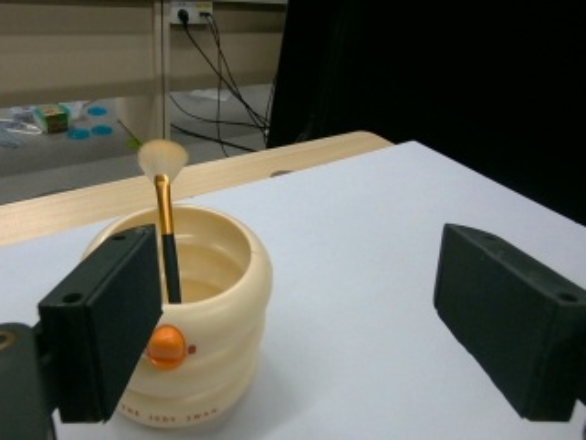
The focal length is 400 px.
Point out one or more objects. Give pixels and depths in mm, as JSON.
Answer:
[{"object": "small orange knob", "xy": [167, 347], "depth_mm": 172}, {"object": "makeup brush", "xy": [165, 220], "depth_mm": 226}, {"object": "ribbed cream holder", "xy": [191, 325], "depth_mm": 175}]

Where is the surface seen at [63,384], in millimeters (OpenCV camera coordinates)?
(-40, 29, 66)

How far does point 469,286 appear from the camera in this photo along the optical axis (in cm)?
8.0

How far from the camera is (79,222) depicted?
39.3 cm

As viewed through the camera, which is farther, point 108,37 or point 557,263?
point 108,37

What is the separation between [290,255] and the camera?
0.377m

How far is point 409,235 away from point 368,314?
138 mm

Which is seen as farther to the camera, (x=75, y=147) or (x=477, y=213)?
(x=75, y=147)

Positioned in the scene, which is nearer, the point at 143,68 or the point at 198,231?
the point at 198,231

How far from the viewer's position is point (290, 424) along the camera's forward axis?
0.245 meters

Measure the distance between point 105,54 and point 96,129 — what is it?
66.0 cm

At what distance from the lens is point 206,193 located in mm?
474

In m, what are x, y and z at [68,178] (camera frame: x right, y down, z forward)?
(-0.916, -0.168, 1.560)

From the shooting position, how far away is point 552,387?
6.6 centimetres

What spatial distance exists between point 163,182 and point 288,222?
0.207 metres

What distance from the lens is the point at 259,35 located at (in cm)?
170.2

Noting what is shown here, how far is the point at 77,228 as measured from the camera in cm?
35.6

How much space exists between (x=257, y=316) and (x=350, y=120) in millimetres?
1347
